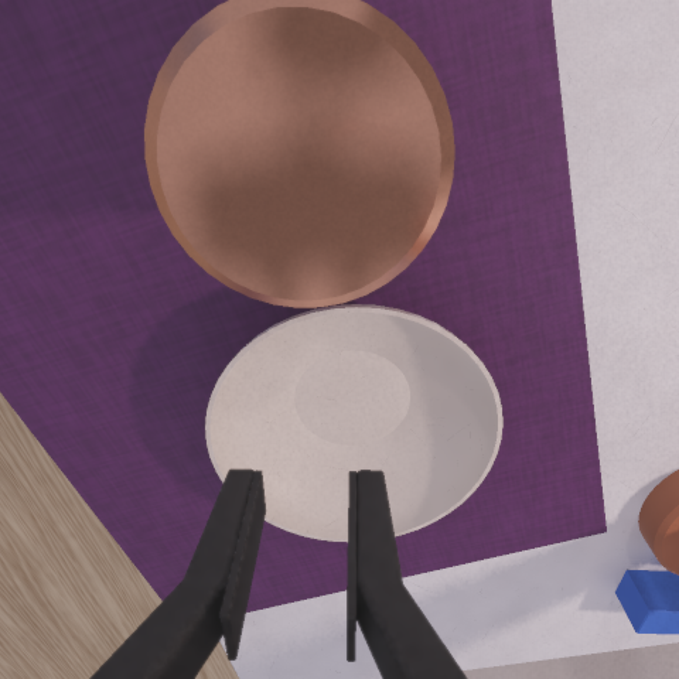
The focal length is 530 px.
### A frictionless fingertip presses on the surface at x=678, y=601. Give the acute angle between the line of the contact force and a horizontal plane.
0°.

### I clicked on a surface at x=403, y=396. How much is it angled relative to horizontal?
2°.

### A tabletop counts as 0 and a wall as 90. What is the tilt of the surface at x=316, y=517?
56°.

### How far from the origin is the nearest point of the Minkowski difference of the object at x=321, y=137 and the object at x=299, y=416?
0.034 meters.

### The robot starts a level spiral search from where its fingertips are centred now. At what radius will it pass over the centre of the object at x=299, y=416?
0.087 meters.

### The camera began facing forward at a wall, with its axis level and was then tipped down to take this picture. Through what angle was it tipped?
61°.

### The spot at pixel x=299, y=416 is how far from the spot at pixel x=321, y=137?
0.193 meters.

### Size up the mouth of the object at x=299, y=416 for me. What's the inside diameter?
0.139 meters.

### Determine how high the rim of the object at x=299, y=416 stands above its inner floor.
0.033 meters.

